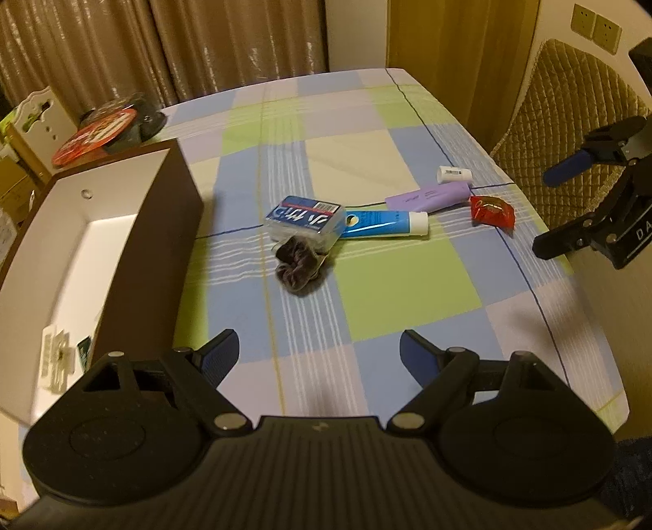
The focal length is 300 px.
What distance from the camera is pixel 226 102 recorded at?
595 millimetres

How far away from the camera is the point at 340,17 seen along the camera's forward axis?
0.923 meters

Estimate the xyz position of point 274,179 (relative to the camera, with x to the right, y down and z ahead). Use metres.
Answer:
(-0.065, -0.118, 0.430)

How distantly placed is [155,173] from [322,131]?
0.938 feet

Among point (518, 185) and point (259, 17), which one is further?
point (259, 17)

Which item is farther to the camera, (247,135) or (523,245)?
(247,135)

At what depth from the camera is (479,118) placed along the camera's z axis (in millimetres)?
860

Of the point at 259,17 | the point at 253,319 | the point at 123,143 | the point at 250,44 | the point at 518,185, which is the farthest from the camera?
the point at 250,44

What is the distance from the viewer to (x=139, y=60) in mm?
1121

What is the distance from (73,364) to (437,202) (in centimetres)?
51.5

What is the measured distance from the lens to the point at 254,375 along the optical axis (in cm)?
27.3

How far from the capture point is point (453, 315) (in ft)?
0.959

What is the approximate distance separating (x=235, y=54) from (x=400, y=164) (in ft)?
4.505

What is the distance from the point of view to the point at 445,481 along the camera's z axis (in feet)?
0.132

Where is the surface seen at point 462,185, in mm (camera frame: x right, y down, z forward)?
(188, -99, 360)

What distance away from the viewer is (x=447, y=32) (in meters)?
0.594

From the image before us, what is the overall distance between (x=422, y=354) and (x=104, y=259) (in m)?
0.445
